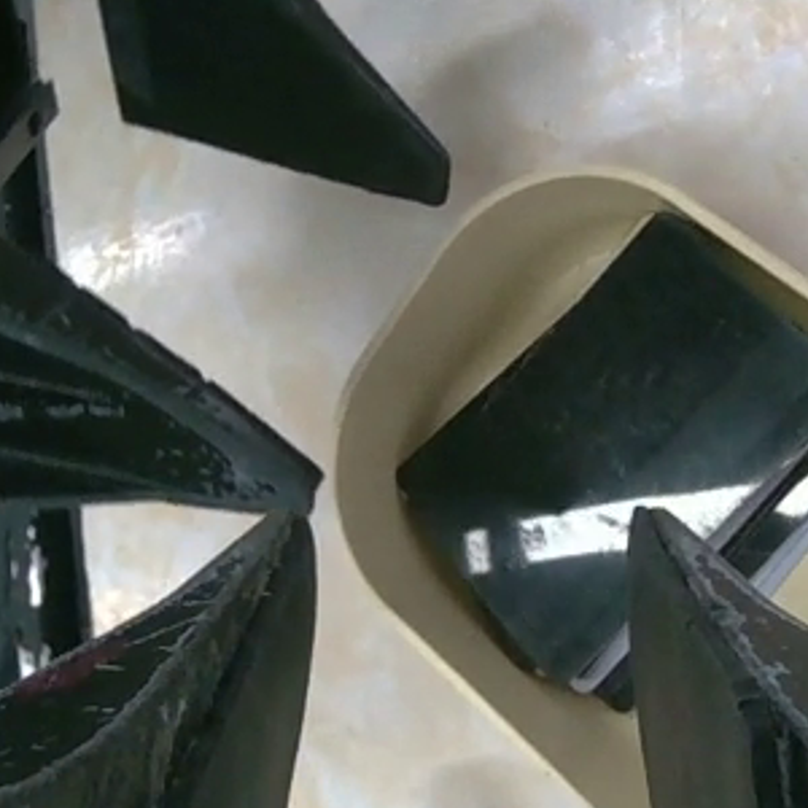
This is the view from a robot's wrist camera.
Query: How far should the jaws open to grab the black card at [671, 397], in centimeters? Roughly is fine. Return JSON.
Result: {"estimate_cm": 5}
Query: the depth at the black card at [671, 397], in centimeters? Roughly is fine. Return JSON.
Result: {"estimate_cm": 23}
